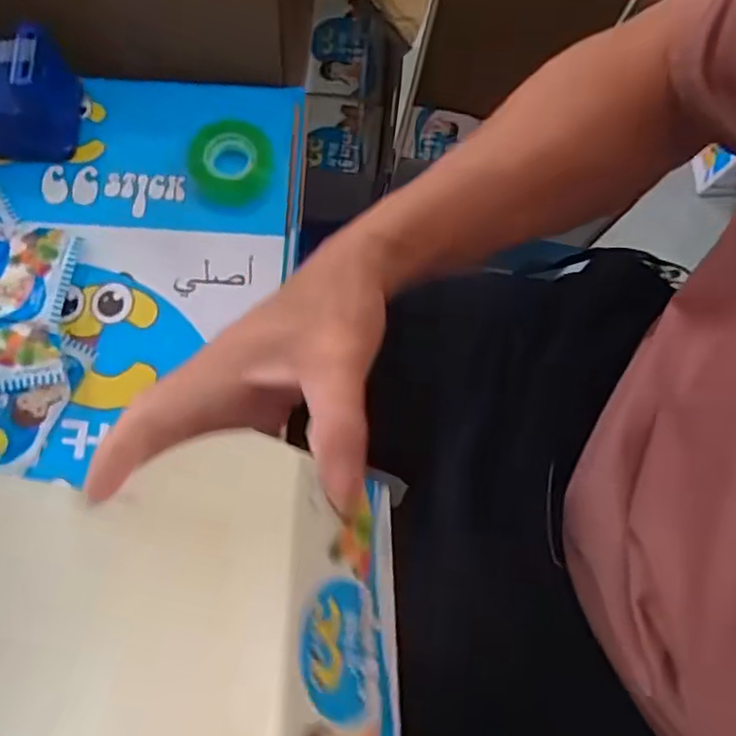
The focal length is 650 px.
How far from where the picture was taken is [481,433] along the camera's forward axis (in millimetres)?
509

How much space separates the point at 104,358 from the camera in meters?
0.39

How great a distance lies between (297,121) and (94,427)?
0.815 feet

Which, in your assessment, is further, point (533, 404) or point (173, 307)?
point (533, 404)

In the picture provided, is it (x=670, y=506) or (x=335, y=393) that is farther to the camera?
(x=670, y=506)

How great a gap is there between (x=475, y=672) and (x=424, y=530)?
0.10 m

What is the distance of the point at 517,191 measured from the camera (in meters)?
0.35

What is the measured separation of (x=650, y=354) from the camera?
1.162ft

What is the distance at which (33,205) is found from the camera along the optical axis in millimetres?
410

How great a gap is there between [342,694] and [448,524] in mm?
266

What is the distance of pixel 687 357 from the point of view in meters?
0.33

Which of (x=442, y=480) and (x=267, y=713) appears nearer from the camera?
(x=267, y=713)

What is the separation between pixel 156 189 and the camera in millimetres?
423

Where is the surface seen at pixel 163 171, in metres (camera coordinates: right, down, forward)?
(-0.138, -0.133, 0.426)

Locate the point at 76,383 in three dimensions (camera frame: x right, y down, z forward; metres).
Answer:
(-0.178, 0.010, 0.382)

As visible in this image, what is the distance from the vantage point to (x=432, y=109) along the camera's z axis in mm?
981

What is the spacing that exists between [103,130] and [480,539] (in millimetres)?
401

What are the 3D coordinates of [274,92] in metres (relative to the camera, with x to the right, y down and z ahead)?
(-0.067, -0.196, 0.452)

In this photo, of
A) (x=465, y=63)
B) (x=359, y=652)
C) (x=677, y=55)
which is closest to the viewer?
(x=359, y=652)

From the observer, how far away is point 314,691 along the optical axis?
0.24m

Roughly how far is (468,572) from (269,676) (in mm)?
226

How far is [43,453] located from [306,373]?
195 mm

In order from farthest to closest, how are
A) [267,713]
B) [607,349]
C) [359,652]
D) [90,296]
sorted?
1. [607,349]
2. [90,296]
3. [267,713]
4. [359,652]
